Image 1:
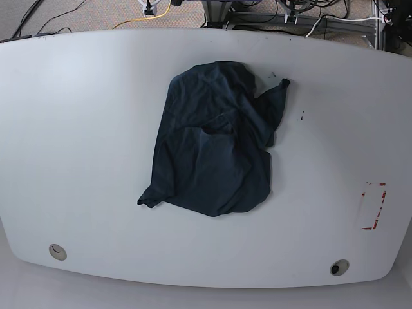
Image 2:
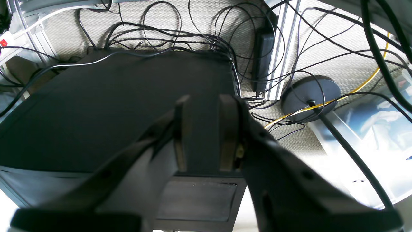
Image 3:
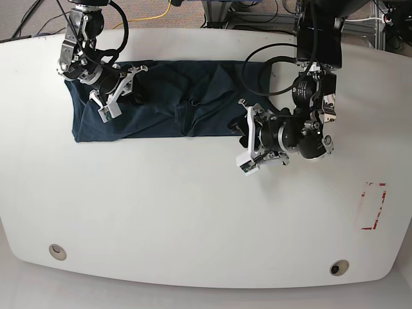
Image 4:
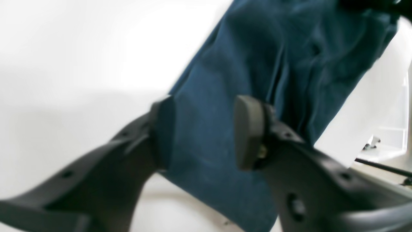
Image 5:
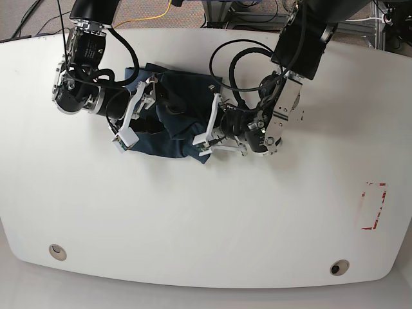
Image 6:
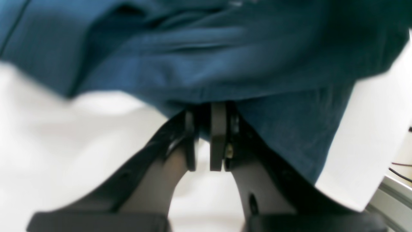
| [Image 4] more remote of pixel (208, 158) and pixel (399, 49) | pixel (399, 49) |
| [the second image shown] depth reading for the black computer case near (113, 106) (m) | 0.364 |
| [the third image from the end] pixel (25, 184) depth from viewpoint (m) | 0.159 |
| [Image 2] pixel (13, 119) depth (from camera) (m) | 0.329 |
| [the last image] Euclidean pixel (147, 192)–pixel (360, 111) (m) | 0.186 |
